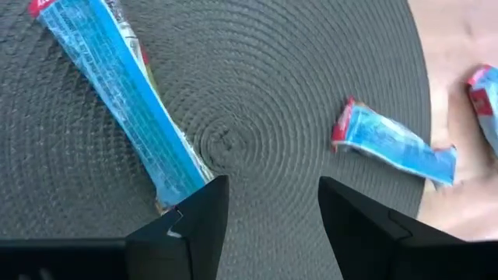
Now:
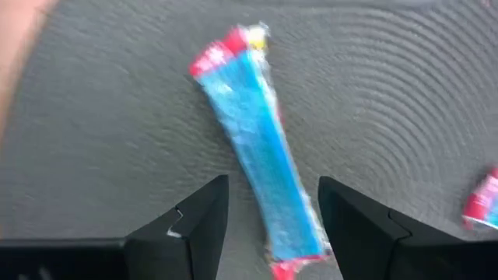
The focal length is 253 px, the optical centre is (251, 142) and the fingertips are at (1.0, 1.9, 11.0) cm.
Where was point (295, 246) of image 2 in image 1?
[180, 187]
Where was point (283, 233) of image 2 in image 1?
[165, 173]
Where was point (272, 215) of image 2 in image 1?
[150, 155]
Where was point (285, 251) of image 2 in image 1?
[172, 193]
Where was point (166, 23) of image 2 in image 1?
out of view
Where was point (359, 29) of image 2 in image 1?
out of view
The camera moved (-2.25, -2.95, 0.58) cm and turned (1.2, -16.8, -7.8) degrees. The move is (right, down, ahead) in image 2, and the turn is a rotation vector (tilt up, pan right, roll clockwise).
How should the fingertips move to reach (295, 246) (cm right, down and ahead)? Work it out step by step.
In image 1: (180, 187)
Lens distortion: small
With the camera's turn undone = (180, 187) rotated by (-1.2, 16.8, 7.8) degrees = (250, 186)
Parallax in y = 186 - 246 = -60 px
Pixels from centre = 186 - 142 = 44 px
Depth = (focal length × move down - pixels from centre × move ahead) / parallax = (253 × (-2.95) - 44 × 0.58) / (-60) = (-746.35 - 25.52) / (-60) = -771.87 / (-60) = 12.9 cm
Right of the camera = (x - centre x) × depth / focal length = (295 - 251) × 12.9 / 253 = 2.2 cm
Down from the camera = (y - centre y) × depth / focal length = (246 - 142) × 12.9 / 253 = 5.3 cm
Offset = (right, down, depth) - fingertips = (2.2, 5.3, 12.9) - (1.0, 1.9, 11.0) = (1.2, 3.4, 1.9) cm
Would closing now pinch that exact spot? no
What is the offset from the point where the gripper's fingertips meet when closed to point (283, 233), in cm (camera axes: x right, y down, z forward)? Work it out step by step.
In image 1: (165, 173)
Lens distortion: small
With the camera's turn undone = (165, 173) rotated by (-1.2, 16.8, 7.8) degrees = (238, 170)
Parallax in y = 170 - 233 = -63 px
Pixels from centre = 170 - 142 = 28 px
Depth = (focal length × move down - pixels from centre × move ahead) / parallax = (253 × (-2.95) - 28 × 0.58) / (-63) = (-746.35 - 16.24) / (-63) = -762.59 / (-63) = 12.1 cm
Right of the camera = (x - centre x) × depth / focal length = (283 - 251) × 12.1 / 253 = 1.5 cm
Down from the camera = (y - centre y) × depth / focal length = (233 - 142) × 12.1 / 253 = 4.4 cm
Offset = (right, down, depth) - fingertips = (1.5, 4.4, 12.1) - (1.0, 1.9, 11.0) = (0.5, 2.5, 1.1) cm
Would closing now pinch that exact spot? no
